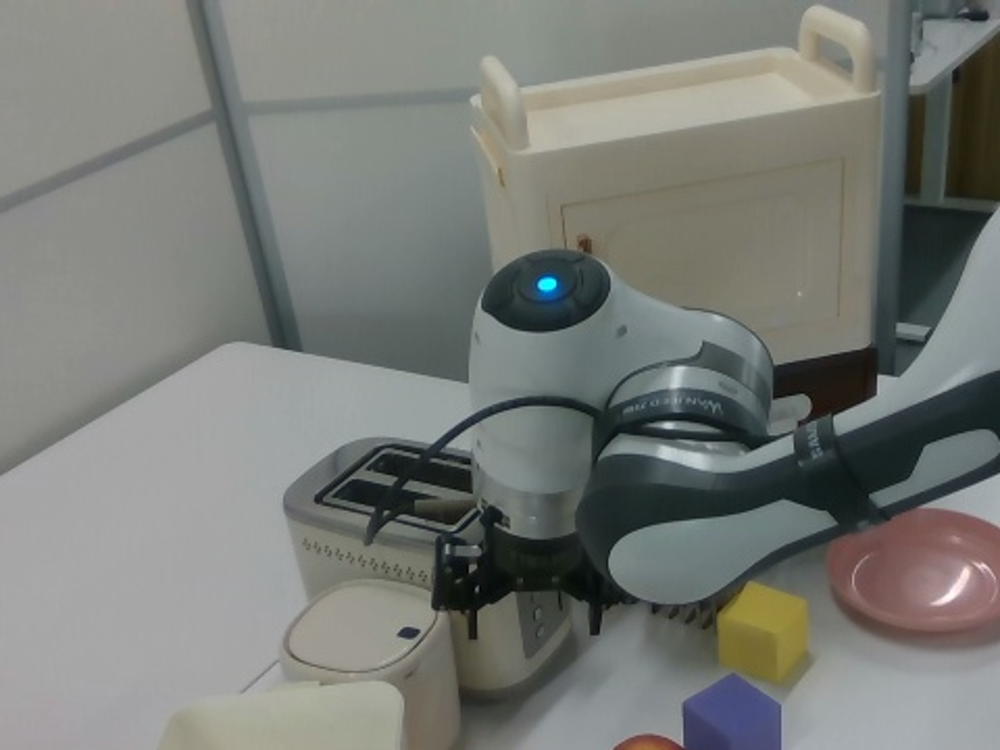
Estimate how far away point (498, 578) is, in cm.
89.2
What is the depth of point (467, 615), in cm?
93.5
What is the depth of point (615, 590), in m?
0.927
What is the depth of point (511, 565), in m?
0.845
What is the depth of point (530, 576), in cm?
84.8
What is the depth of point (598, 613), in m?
0.939
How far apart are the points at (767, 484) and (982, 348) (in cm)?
11.9
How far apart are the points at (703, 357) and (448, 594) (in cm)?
29.5
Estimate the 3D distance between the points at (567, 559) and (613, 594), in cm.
9.6
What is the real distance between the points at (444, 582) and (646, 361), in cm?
26.4
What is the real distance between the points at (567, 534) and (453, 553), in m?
0.099
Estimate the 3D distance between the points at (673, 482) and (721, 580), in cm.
6.2
